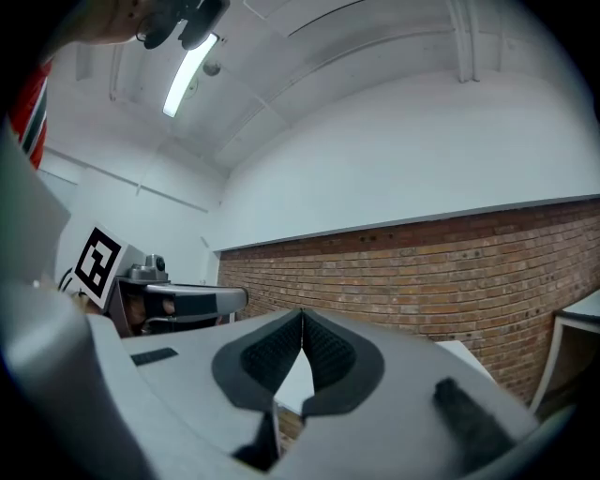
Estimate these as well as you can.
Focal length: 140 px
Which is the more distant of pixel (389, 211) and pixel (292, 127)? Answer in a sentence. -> Pixel (292, 127) is further away.
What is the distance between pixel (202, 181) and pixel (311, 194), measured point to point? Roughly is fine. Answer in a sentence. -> The distance is about 2322 mm.
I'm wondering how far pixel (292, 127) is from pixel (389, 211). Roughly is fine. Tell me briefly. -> approx 1855 mm
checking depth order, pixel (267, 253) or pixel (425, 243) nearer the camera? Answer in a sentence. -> I'd say pixel (425, 243).
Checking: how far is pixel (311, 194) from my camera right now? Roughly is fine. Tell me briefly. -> Depth: 1162 mm.
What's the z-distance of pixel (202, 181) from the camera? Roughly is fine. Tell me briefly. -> Roughly 2211 mm.
